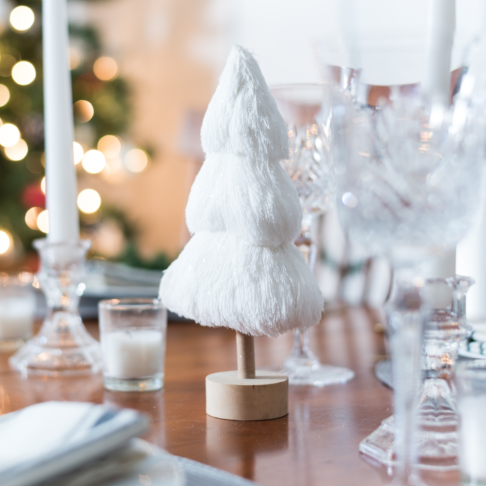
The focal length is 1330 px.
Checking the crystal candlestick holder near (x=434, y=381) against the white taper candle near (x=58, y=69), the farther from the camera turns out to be the white taper candle.
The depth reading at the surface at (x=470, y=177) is 618 mm.
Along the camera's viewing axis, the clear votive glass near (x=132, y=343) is 845 mm out.
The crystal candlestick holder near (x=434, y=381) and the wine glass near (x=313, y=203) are 184 mm apart.
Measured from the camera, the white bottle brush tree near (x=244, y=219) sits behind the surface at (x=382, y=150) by 125 mm.
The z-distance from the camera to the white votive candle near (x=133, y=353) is 846 mm.
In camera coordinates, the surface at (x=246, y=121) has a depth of 757 mm.
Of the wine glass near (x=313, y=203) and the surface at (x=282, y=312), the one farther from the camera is the wine glass near (x=313, y=203).
